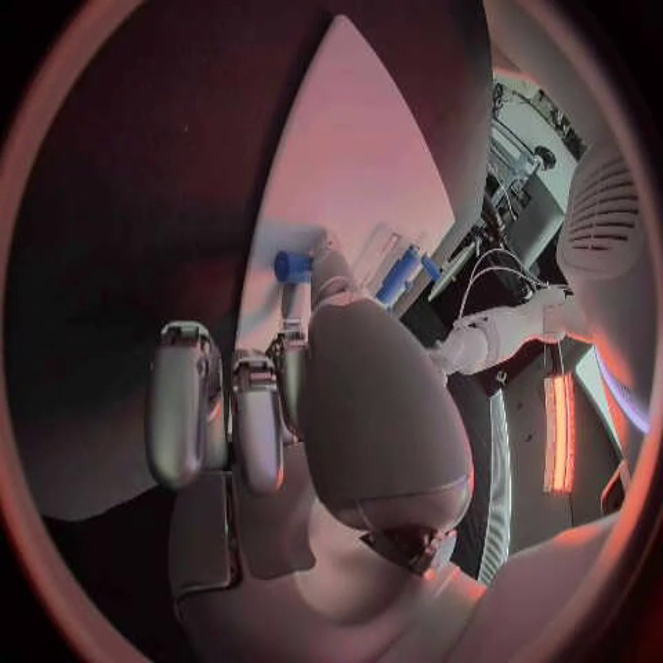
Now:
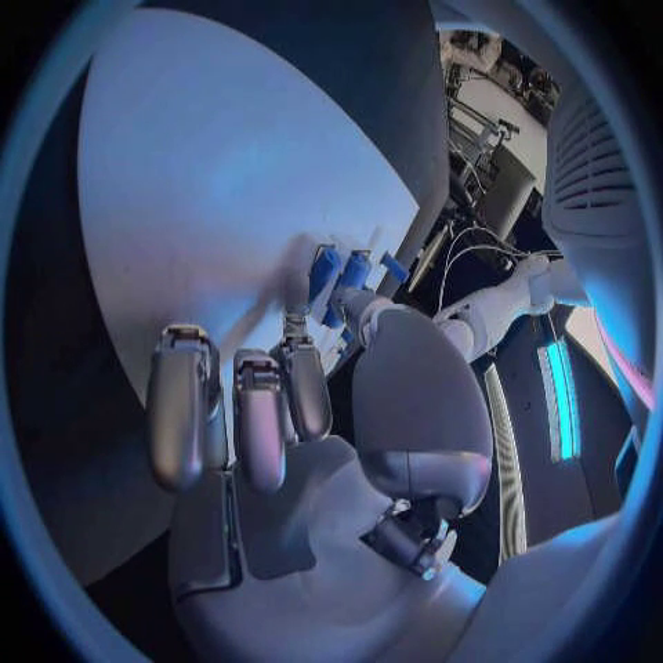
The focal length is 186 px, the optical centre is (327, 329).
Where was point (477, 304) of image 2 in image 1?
[494, 319]
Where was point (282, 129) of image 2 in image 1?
[392, 145]
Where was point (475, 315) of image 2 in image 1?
[492, 328]
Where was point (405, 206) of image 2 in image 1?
[445, 216]
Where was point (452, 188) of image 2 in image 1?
[484, 207]
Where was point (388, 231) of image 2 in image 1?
[429, 235]
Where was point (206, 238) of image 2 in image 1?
[334, 201]
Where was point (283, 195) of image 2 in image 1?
[380, 189]
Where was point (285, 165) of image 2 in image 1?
[387, 169]
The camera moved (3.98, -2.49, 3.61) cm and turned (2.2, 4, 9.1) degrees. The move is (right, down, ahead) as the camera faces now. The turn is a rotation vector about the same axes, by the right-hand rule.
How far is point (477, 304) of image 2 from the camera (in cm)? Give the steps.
Match in image 1: (494, 319)
Lens distortion: too large to triangulate
Estimated depth ≈ 32.9 cm
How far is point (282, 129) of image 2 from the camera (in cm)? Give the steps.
Match in image 1: (392, 145)
Lens distortion: too large to triangulate
Estimated depth ≈ 6.2 cm
